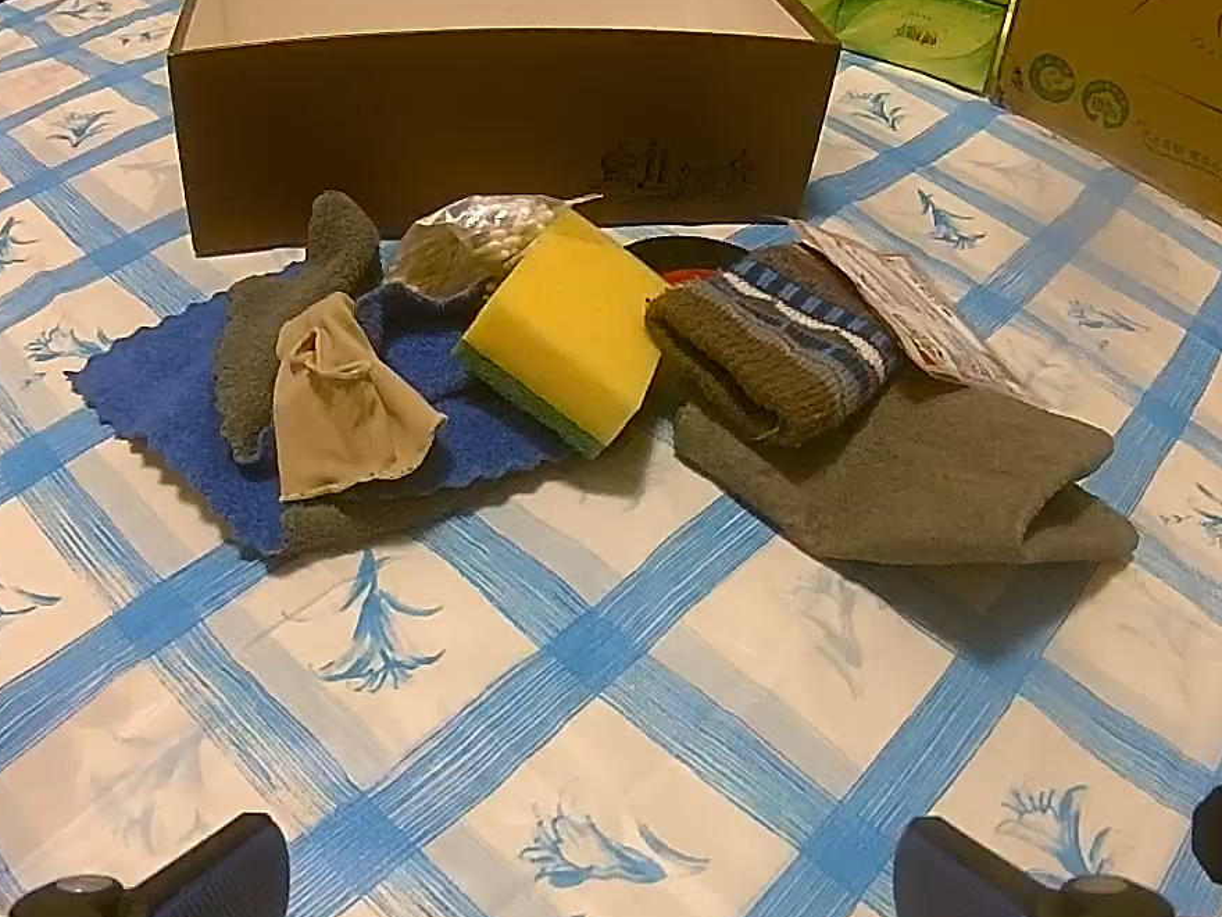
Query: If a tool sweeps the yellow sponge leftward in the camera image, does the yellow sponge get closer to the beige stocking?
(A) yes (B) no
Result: A
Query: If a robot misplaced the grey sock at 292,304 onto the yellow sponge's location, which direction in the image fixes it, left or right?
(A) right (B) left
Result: B
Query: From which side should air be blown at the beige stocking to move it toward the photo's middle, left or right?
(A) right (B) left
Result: B
